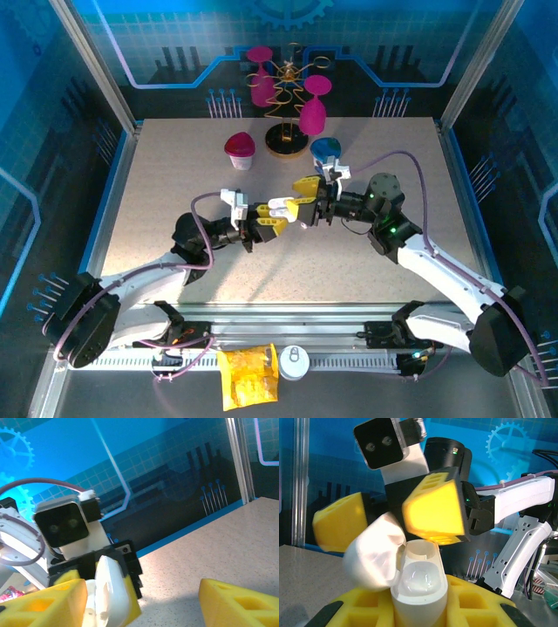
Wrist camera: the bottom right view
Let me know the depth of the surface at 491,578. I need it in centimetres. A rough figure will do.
40 centimetres
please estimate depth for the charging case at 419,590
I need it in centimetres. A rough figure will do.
6 centimetres
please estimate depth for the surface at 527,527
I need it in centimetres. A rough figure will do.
39 centimetres
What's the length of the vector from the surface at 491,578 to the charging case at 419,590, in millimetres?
397 millimetres
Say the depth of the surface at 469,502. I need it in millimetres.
254 millimetres
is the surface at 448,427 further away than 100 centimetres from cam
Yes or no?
no
